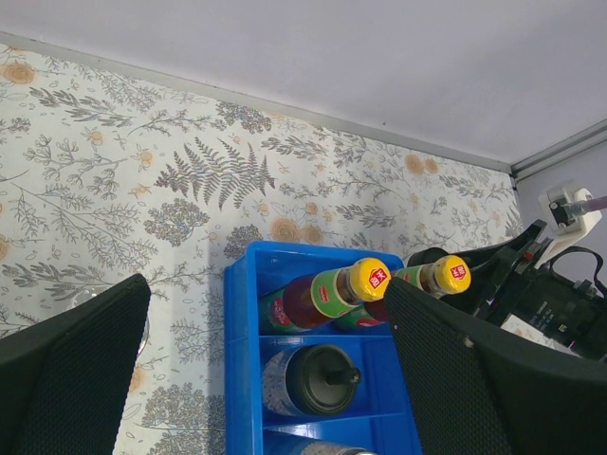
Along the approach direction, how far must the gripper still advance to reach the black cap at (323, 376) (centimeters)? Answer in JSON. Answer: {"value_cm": 4.9}
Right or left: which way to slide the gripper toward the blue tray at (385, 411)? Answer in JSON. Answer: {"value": "right"}
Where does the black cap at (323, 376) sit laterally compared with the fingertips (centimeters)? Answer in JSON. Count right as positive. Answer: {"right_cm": 4.5}
